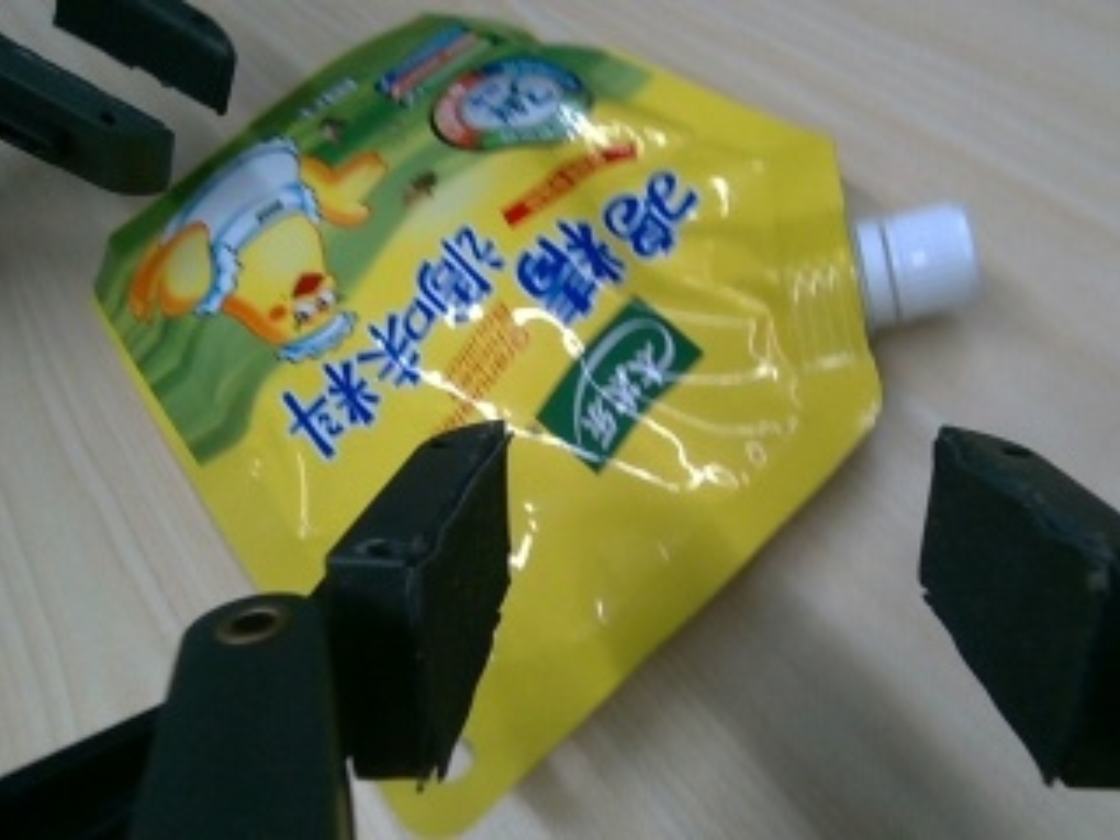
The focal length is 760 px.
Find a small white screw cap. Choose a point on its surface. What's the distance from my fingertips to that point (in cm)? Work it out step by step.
Where the fingertips would meet: at (702, 478), depth ≈ 11.2 cm
Small white screw cap: at (918, 264), depth ≈ 15.0 cm
Ahead = object depth - fingertip depth = 15.0 - 11.2 = 3.8 cm
Right of the fingertips ≈ 4.6 cm
Down from the fingertips ≈ -4.0 cm
Straight-line distance = √(ahead² + right² + down²) = √(3.8² + 4.6² + (-4.0)²) = 7.2 cm
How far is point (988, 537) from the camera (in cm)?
8.4
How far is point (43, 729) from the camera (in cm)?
16.0
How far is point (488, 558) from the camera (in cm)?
8.8
